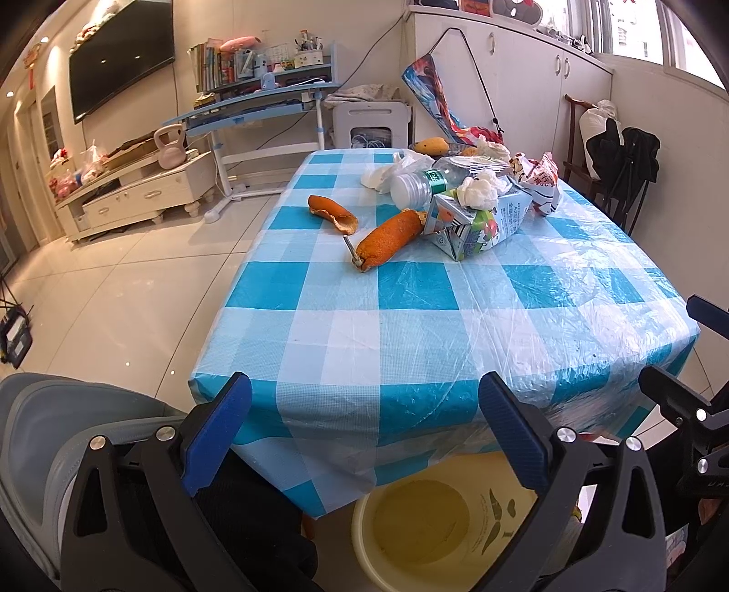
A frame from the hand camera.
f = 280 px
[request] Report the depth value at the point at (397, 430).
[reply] ~13.7 centimeters.
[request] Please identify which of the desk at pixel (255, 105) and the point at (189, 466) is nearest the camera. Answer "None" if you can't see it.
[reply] The point at (189, 466).
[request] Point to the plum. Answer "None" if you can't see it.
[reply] None
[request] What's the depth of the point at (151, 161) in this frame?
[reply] ~104.4 centimeters.
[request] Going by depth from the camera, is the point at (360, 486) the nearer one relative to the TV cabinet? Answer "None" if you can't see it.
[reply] Yep.
